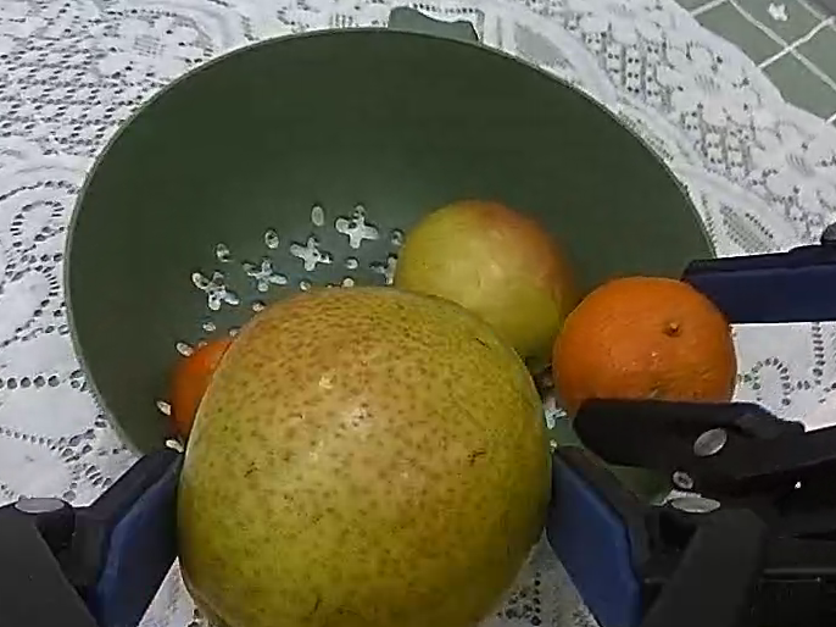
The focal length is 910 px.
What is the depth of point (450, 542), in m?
0.119
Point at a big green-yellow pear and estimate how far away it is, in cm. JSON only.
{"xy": [363, 483], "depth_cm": 11.8}
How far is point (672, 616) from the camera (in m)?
0.077
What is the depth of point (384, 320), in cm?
13.6
